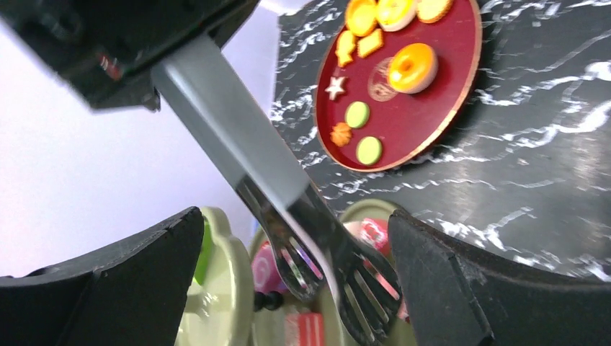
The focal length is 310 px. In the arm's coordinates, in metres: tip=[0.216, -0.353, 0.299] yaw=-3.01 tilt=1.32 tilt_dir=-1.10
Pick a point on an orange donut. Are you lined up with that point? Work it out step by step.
Orange donut: pixel (412, 70)
Going straight down, the gripper lands at: (294, 213)
Error right in the image ~ -0.071 m (measured parallel to the ground, though from here the point appears right of the landing spot)
Error up in the image ~ 0.222 m
Image right, in the arm's axes = (cos(yaw), sin(yaw)) = (cos(-3.01), sin(-3.01)) = (-0.991, -0.131)
Image up, in the arm's axes = (-sin(yaw), cos(yaw)) = (0.131, -0.991)
Move = error right * image right + error up * image up = -0.071 * (-0.991, -0.131) + 0.222 * (0.131, -0.991) = (0.099, -0.211) m
Target = tip + move = (0.216, -0.353) + (0.099, -0.211) = (0.315, -0.564) m
Length of the move = sqrt(0.099**2 + (-0.211)**2) = 0.233 m
Lined up (within 0.02 m)? 0.233 >= 0.02, so no
